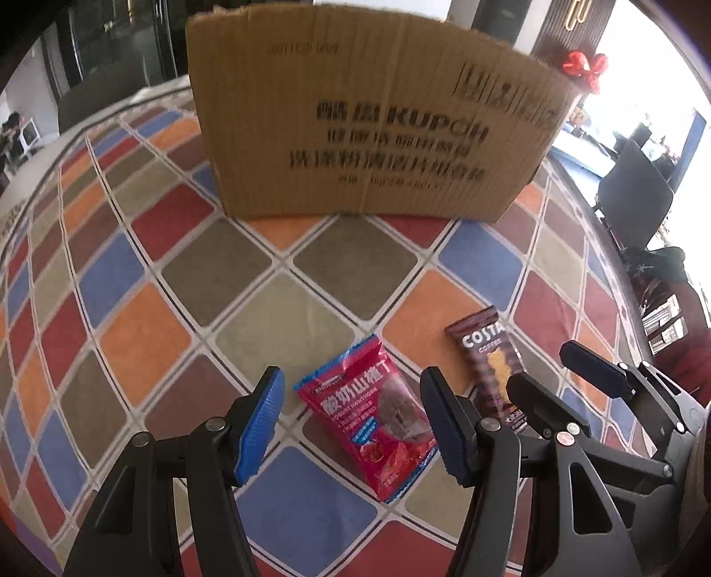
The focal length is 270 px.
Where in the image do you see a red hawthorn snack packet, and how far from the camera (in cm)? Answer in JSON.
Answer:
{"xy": [373, 417], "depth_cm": 12.7}

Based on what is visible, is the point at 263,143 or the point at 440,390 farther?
the point at 263,143

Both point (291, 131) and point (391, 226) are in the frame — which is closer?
point (291, 131)

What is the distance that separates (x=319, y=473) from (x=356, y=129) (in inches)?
7.35

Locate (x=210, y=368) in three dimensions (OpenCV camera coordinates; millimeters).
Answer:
(-84, 39, 142)

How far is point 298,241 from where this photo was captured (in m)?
0.185

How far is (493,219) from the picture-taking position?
0.676 ft

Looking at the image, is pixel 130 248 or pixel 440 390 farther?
pixel 130 248

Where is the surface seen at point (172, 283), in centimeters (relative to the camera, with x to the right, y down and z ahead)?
(-12.6, -1.3, 16.1)

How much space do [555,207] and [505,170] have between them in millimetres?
176

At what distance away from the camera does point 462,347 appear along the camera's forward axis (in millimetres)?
158

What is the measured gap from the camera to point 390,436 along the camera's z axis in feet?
0.408

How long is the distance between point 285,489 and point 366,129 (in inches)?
7.89

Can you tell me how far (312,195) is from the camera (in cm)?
17.1

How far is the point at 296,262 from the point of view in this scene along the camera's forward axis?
0.178m

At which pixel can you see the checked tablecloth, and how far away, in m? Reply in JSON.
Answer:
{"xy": [284, 310], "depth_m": 0.163}

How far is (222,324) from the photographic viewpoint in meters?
0.154

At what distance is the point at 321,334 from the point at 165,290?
0.115 m

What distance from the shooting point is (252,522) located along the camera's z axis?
0.108 meters
